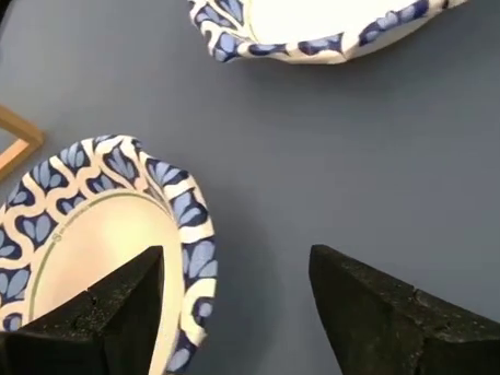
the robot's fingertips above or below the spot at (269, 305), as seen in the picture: Above
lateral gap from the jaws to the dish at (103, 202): Left: 7.6 centimetres
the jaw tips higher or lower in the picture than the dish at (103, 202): Lower
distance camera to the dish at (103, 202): 23.0 centimetres
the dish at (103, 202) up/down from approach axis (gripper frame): Down: 2.5 centimetres
